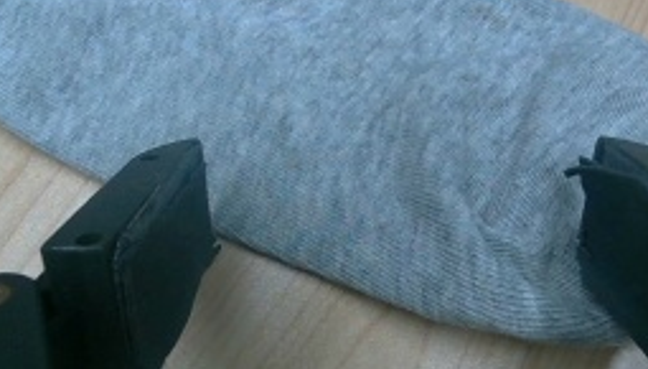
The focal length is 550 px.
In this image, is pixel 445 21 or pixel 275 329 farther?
pixel 445 21

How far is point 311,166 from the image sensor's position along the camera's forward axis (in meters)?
0.111

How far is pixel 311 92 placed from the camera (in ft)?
0.387

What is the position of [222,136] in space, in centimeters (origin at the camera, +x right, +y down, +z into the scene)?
(-2.0, -1.0, 11.1)

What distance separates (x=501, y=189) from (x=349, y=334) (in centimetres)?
3.8

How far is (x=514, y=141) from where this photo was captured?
0.109m

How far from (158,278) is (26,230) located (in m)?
0.050

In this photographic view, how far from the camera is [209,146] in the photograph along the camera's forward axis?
0.354ft

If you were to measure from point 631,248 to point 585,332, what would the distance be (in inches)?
0.77

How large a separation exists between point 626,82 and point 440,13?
0.043 metres

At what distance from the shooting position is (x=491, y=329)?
0.311 feet

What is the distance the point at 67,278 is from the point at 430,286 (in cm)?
6.0

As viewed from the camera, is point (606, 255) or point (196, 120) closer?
point (606, 255)

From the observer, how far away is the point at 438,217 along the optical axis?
0.105 meters

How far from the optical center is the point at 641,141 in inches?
4.04

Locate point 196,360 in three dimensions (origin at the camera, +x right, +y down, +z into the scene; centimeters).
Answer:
(-2.2, 3.0, 9.6)

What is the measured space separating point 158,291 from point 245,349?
29 millimetres

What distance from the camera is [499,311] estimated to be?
96 mm

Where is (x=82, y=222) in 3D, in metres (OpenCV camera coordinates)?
(-0.029, 0.005, 0.069)

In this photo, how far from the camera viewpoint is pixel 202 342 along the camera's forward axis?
97 mm

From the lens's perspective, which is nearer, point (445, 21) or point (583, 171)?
point (583, 171)
